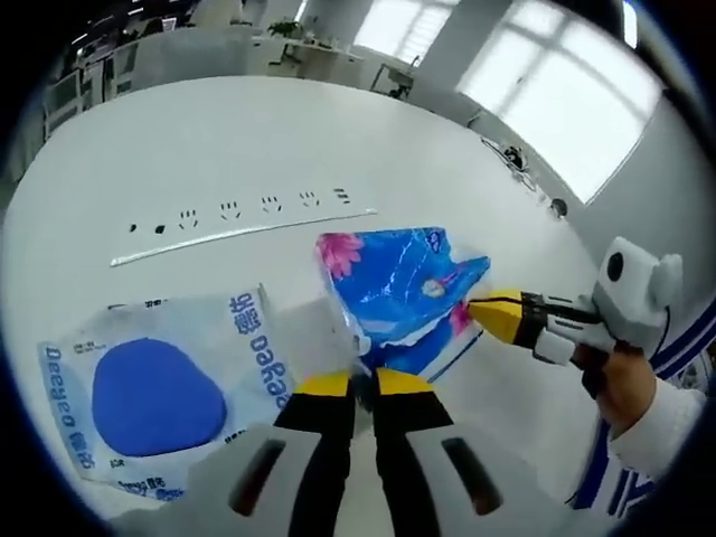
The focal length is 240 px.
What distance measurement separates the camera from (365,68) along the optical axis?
89.66 inches

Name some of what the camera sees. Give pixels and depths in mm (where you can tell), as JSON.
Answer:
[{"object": "blue tissue pack", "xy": [392, 285], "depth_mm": 139}, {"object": "white table", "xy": [280, 134], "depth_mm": 299}, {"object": "white wipes pack", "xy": [157, 392]}]

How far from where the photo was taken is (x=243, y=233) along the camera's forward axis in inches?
7.30

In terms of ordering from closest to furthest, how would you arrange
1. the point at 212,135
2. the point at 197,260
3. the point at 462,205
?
the point at 197,260 → the point at 212,135 → the point at 462,205

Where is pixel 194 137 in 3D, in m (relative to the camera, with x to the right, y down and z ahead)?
(-0.240, -0.182, 0.230)

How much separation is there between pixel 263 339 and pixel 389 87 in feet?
10.33

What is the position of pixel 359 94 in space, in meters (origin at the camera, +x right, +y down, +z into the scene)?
(-0.015, -0.560, 0.622)

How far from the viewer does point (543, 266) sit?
42.3cm

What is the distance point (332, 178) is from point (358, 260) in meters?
0.18

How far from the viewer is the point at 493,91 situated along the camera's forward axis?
159.2 cm

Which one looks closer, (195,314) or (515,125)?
(195,314)

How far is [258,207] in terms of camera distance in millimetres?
208

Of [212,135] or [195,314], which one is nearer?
[195,314]

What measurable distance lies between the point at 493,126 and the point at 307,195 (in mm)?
2357

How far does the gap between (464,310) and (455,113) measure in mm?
1529

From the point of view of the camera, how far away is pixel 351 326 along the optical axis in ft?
0.37

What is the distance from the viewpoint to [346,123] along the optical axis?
40.8 cm

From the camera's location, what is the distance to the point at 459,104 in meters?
1.17
